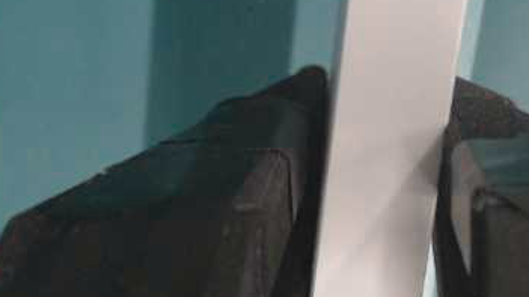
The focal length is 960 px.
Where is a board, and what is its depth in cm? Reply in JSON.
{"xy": [412, 23], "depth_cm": 11.6}
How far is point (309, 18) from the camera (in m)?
0.214
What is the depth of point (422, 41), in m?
0.117
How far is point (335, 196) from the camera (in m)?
0.121
